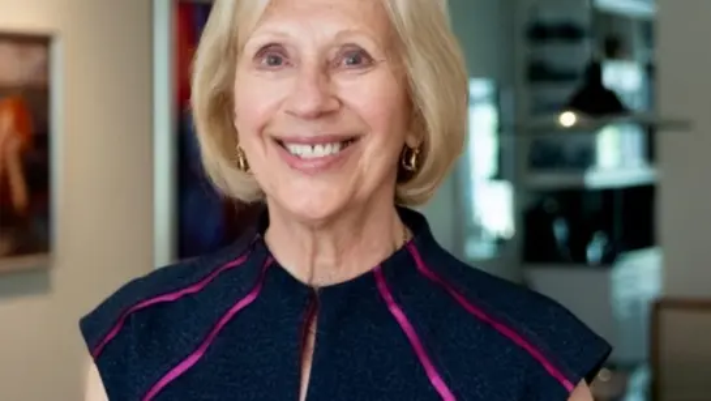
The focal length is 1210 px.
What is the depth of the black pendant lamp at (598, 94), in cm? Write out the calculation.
Edge pixels: (568, 108), (627, 108)
Real size ≈ 19.9 cm
Apparent size = 627 - 568 = 59 px
Distance = focal length × real size / apparent size = 1210 × 19.9 / 59 = 408.1 cm
